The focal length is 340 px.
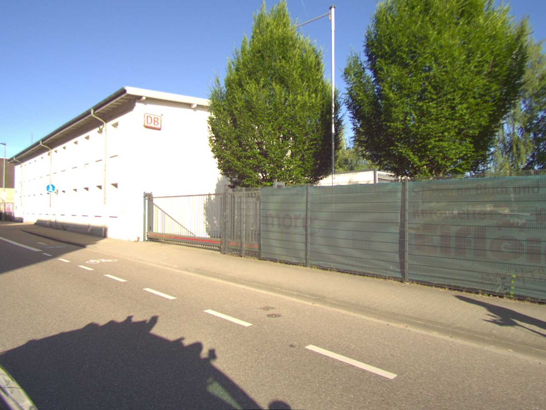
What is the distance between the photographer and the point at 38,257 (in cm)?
1121

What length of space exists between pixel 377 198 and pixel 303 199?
6.72 ft

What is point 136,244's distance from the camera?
48.4ft

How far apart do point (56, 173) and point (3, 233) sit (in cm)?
520

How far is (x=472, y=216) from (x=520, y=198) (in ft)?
2.46

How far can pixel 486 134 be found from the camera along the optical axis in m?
7.26

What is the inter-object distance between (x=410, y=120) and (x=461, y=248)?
2.68 meters

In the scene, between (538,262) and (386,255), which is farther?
(386,255)

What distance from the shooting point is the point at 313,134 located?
1060 centimetres

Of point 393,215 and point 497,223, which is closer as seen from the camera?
point 497,223

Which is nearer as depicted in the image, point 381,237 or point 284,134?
point 381,237

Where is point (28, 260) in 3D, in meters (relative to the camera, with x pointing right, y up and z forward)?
(-7.56, -1.67, 10.43)

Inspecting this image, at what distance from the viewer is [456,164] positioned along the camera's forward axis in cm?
756

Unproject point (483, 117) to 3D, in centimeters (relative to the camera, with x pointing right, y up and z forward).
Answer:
(407, 166, 665)

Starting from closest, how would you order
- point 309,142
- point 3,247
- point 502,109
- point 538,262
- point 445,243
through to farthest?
point 538,262 → point 445,243 → point 502,109 → point 309,142 → point 3,247

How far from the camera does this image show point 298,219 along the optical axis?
8.87 meters

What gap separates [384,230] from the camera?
7.21 meters

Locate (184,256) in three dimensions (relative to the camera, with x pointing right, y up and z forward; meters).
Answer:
(-2.88, -1.64, 11.10)

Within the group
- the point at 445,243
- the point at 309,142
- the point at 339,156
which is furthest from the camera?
the point at 339,156

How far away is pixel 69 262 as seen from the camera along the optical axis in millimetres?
10085

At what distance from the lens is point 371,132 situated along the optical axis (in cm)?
836

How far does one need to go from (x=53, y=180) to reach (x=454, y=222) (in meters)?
27.9

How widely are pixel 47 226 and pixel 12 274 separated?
20995 millimetres
